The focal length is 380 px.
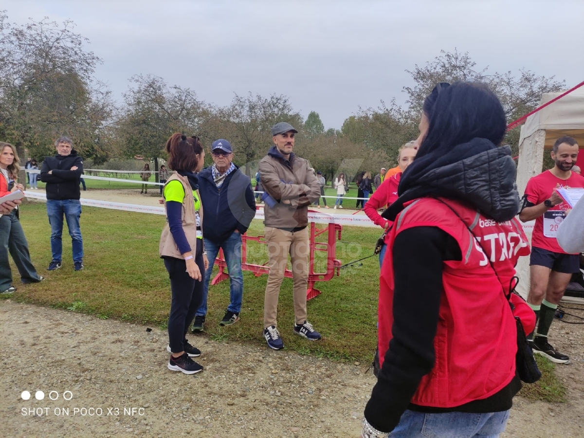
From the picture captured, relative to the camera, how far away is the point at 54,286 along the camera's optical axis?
5430 mm

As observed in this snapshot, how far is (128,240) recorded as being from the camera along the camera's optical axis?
8.74m

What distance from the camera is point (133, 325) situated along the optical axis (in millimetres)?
4305

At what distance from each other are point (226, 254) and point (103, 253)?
4278 millimetres

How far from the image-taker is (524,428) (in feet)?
8.89

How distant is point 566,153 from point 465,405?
3.57m

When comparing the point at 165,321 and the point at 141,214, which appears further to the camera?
the point at 141,214

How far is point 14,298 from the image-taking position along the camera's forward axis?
5047 millimetres

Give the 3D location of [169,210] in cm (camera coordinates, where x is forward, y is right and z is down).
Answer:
(299, -97, -6)

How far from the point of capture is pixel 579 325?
466cm

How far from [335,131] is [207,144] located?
2016 cm

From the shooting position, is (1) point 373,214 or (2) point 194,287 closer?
(2) point 194,287

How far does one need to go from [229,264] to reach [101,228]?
735cm

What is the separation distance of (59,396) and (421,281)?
317cm

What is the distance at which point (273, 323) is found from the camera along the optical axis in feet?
12.8

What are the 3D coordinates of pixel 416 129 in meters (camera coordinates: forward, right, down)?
(16.97, 5.63, -4.05)

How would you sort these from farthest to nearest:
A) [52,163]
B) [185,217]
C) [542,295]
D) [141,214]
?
1. [141,214]
2. [52,163]
3. [542,295]
4. [185,217]

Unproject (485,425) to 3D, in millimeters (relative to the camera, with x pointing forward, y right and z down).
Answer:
(1299, 669, 711)

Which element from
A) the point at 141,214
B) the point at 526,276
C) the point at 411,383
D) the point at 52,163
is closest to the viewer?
the point at 411,383

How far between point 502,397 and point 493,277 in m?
0.41

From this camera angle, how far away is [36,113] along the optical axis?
51.4 ft

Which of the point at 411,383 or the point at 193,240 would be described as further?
the point at 193,240

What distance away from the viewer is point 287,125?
3775mm
